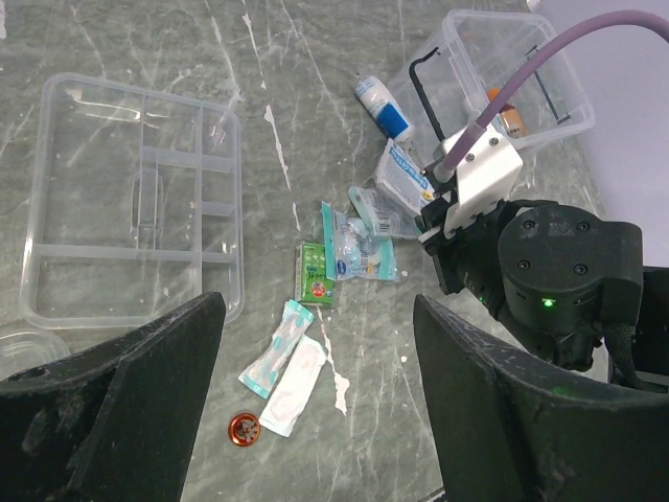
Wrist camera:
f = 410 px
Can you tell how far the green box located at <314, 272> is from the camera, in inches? 15.3
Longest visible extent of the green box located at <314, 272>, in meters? 0.057
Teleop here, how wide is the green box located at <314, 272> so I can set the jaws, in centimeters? 2.8
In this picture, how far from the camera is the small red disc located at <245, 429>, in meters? 0.337
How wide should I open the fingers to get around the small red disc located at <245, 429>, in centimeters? 2.7
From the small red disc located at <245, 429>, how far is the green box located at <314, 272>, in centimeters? 14.8
